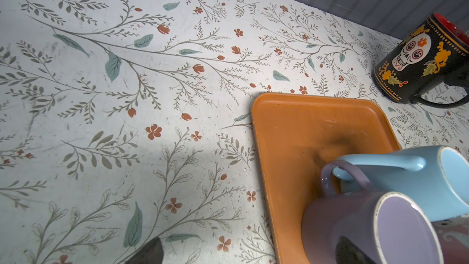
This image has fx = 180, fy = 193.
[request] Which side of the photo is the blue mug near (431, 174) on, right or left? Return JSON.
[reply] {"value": "right"}
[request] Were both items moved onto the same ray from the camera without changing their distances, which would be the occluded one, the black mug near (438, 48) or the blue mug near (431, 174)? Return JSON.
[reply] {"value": "the black mug"}
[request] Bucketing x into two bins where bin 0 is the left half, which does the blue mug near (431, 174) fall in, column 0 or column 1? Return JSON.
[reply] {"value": "column 1"}
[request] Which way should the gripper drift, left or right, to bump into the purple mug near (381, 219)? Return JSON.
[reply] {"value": "right"}
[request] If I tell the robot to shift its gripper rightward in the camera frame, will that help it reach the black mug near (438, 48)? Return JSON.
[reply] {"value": "yes"}
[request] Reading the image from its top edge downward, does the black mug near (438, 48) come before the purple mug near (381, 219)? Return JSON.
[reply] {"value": "yes"}
